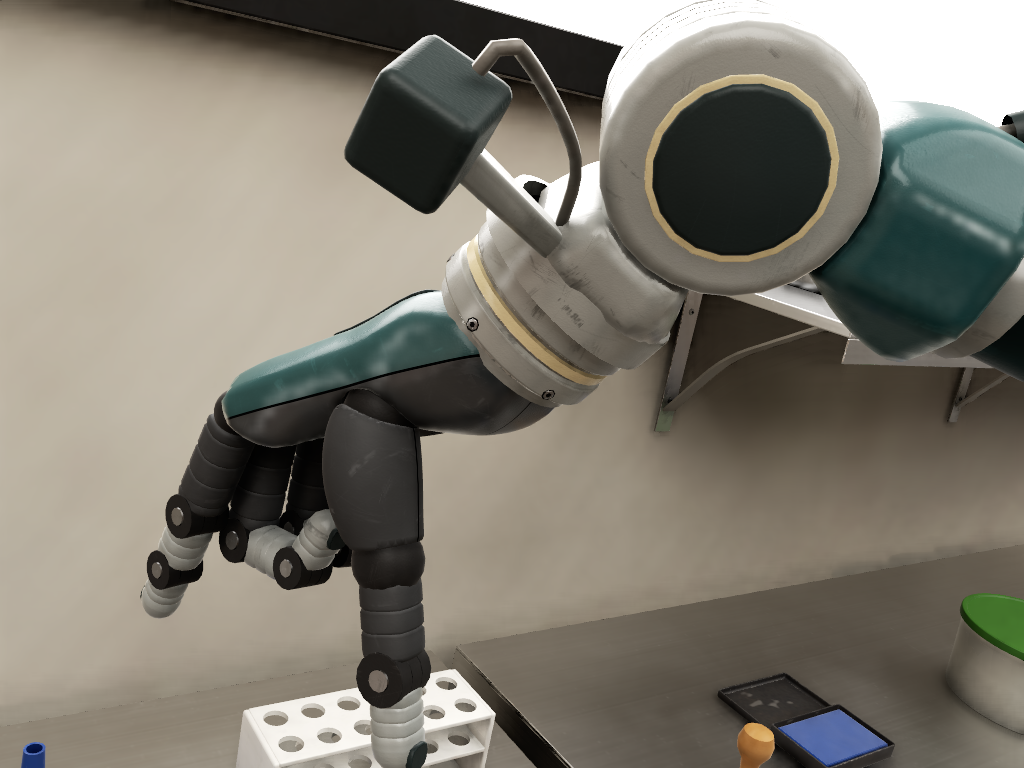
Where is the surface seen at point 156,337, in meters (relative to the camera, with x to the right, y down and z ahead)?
(-0.291, -0.038, 0.783)

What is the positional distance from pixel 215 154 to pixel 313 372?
53.1 cm

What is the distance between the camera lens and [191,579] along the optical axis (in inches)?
13.78

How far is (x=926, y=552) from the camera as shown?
1.607m

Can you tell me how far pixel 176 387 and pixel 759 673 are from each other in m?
0.704

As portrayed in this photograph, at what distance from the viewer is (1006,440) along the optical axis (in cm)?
163.5

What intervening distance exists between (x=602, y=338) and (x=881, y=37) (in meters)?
1.037

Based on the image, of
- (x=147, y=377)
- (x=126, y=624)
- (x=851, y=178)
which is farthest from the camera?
(x=126, y=624)

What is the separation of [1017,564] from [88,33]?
1556 millimetres

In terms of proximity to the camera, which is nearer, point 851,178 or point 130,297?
point 851,178

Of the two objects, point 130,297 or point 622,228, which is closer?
point 622,228

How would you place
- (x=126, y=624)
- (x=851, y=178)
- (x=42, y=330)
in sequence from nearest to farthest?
(x=851, y=178), (x=42, y=330), (x=126, y=624)

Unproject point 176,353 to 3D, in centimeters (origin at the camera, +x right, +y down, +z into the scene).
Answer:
(-27.9, -2.5, 79.6)

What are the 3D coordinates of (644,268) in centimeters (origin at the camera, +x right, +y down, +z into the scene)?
(3.5, -3.0, 25.2)

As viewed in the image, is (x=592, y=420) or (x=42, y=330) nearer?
(x=42, y=330)

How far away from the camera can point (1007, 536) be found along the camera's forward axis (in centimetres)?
175.4

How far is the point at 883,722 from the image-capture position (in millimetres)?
1028

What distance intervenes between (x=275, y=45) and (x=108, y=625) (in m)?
0.516

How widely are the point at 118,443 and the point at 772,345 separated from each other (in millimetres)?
648

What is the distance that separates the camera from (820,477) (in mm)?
1366

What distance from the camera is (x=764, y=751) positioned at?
2.693 ft

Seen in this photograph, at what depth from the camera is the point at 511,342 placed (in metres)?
0.266

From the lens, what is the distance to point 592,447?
3.599 feet
